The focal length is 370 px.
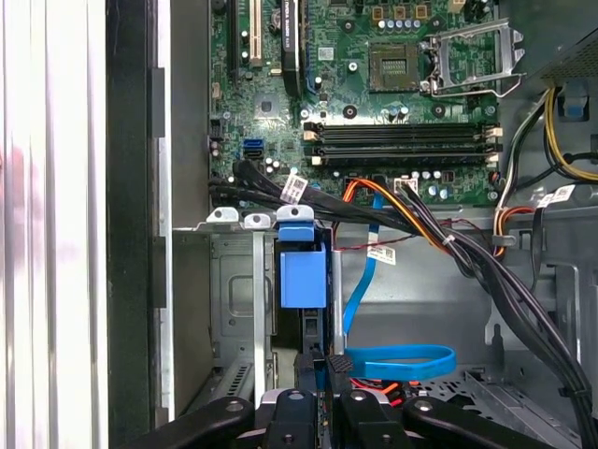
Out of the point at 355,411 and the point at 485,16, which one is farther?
the point at 485,16

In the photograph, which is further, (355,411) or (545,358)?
(545,358)

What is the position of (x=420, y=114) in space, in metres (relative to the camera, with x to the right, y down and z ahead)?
(0.105, -0.098, 0.314)

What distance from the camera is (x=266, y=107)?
31.8 centimetres

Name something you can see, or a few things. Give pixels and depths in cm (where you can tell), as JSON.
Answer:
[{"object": "blue cable", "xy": [403, 361]}, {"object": "board", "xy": [374, 103], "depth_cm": 31.6}, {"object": "cage", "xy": [234, 290], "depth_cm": 32.7}]

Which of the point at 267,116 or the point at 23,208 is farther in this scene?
the point at 23,208

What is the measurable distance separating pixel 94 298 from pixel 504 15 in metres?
0.438

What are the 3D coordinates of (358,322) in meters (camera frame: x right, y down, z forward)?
(0.054, 0.083, 0.331)

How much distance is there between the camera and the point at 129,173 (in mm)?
160

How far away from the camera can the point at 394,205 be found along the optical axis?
0.265 meters

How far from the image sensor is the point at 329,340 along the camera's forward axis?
18.3cm

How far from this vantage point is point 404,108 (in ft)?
1.011

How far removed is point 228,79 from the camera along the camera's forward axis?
31.9cm

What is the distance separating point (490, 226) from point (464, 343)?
0.347 ft

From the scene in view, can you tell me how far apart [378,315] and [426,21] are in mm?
258

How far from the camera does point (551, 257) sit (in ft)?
0.810

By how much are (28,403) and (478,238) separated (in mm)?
434

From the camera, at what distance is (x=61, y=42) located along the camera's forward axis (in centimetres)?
34.7
